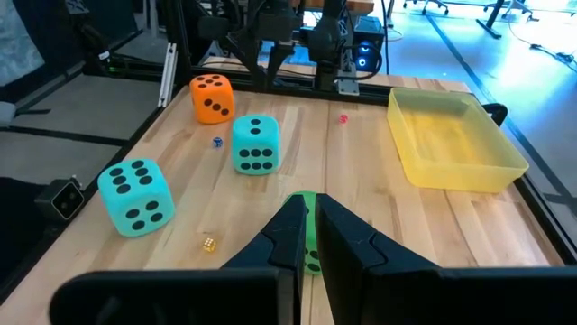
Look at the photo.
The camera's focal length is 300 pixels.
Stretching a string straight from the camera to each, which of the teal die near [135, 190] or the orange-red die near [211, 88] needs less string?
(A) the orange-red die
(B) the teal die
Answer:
B
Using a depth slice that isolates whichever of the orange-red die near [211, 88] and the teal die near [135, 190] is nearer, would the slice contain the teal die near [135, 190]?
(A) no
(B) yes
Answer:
B
